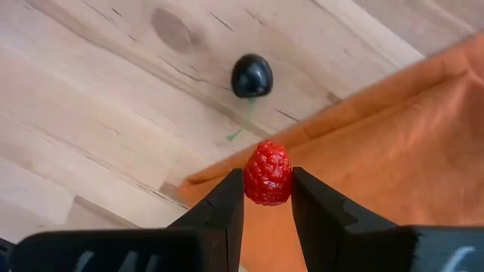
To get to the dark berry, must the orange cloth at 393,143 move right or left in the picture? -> left
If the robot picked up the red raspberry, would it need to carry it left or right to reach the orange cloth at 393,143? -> right
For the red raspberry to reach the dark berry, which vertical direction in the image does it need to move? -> up
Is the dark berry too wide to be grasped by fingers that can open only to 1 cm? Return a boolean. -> true
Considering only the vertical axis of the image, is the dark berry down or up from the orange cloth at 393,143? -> up
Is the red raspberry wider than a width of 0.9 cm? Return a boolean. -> true
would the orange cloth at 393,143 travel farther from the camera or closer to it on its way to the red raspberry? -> closer
